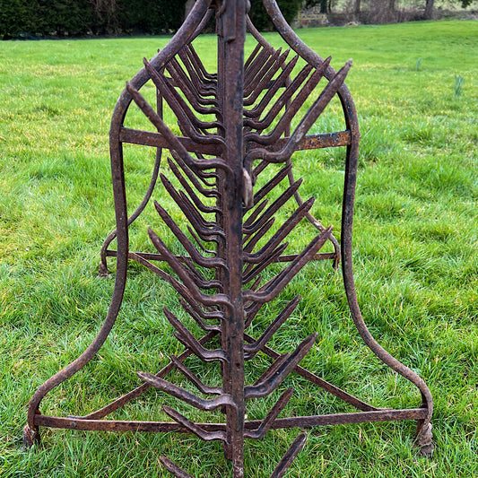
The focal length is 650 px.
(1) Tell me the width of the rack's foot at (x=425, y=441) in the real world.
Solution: 2.7 centimeters
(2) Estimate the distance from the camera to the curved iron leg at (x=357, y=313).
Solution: 98.4 centimeters
